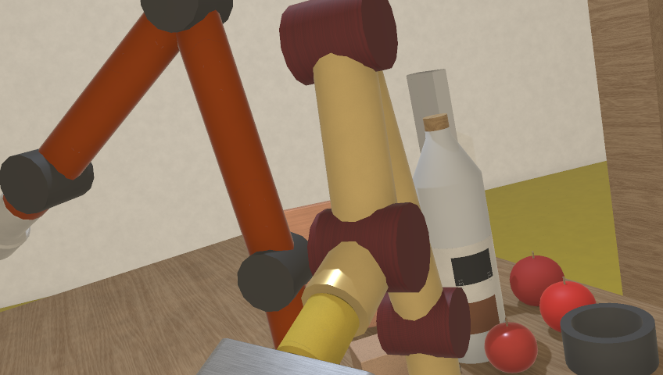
<question>Which has more distance from the camera: the spot at pixel column 197, row 358 or the spot at pixel column 393, row 361?</question>
<answer>The spot at pixel column 197, row 358.</answer>
<question>Which has more distance from the camera: the bottle @ column 460, row 229 or the spot at pixel column 499, row 252?</question>
<answer>The spot at pixel column 499, row 252.</answer>
<question>Which has more distance from the camera: the spot at pixel column 311, row 62 or the spot at pixel column 227, row 169?</question>
<answer>The spot at pixel column 227, row 169.</answer>
